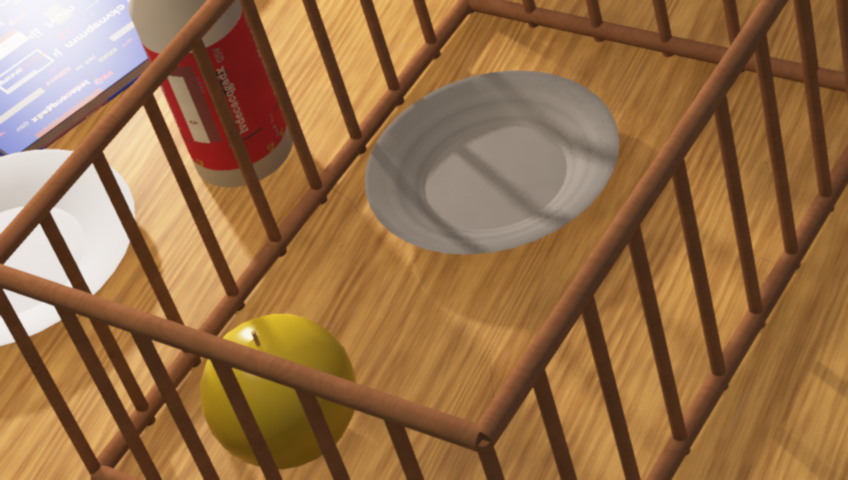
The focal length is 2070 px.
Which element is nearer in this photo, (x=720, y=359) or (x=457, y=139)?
(x=720, y=359)

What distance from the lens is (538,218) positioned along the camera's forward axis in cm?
120.6

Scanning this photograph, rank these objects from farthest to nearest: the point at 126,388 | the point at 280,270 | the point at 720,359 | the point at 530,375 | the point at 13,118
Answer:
the point at 13,118
the point at 280,270
the point at 126,388
the point at 720,359
the point at 530,375

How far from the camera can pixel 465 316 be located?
46.35 inches

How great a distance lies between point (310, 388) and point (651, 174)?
18.8 centimetres

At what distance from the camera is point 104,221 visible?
128.7cm

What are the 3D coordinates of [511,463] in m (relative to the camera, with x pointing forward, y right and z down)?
(1.097, 0.046, 0.118)

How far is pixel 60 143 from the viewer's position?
53.83 inches

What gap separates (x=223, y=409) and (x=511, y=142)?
0.28 m

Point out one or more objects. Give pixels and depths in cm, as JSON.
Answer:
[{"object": "plate", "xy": [491, 162], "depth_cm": 125.4}]

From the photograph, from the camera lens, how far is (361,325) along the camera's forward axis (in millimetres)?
1191

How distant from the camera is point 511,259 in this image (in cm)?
120.0

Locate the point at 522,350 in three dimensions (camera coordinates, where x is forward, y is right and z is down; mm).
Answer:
(1150, 55, 61)

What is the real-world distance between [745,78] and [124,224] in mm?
396

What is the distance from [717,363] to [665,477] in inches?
2.74

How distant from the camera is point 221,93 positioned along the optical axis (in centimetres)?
115.4

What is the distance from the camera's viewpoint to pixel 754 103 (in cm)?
124.3

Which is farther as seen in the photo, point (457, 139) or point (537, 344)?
point (457, 139)
